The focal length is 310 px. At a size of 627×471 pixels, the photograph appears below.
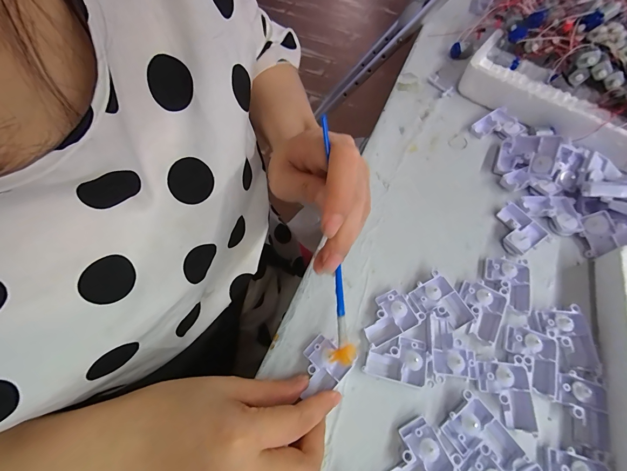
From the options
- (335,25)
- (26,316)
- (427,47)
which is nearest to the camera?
(26,316)

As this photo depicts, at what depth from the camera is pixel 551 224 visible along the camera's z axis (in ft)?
0.999

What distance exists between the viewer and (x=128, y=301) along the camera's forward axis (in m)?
0.200

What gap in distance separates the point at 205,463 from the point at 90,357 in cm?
9.5

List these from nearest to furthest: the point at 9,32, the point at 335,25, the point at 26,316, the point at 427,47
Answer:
the point at 9,32
the point at 26,316
the point at 427,47
the point at 335,25

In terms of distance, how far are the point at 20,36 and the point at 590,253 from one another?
0.435 m

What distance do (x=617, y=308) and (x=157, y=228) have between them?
360 mm

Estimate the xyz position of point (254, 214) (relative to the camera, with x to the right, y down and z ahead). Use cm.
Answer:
(-5.8, -2.0, 29.8)

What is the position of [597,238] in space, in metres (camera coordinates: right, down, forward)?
(0.273, 0.003, 0.294)

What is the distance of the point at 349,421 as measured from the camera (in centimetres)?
22.6

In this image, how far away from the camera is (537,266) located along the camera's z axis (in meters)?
0.283

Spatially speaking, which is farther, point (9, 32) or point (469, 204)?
point (469, 204)

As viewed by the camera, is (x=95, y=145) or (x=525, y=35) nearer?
(x=95, y=145)

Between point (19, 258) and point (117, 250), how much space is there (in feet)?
0.154

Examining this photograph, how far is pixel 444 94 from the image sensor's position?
1.300 feet

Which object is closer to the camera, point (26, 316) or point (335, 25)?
point (26, 316)

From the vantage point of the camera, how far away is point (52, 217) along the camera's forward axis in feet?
0.522

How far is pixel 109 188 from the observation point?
0.173 m

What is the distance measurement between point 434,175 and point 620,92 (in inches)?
8.97

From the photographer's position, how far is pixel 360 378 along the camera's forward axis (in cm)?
23.9

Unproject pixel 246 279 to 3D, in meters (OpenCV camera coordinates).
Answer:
(-0.066, 0.043, 0.302)

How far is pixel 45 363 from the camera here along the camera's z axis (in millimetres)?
172

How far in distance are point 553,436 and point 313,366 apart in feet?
0.605
